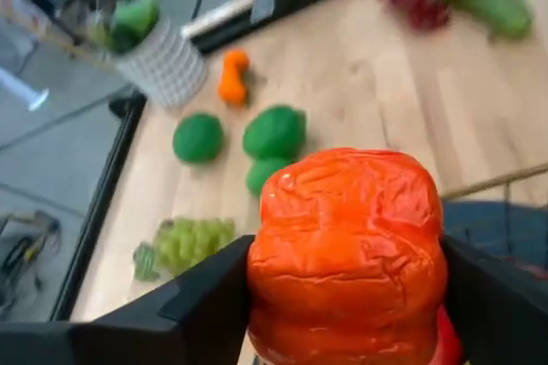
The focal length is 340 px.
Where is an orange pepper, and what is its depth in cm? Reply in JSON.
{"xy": [347, 268], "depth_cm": 8.2}
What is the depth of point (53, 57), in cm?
464.8
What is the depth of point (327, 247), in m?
0.09
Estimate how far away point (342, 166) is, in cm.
9.8
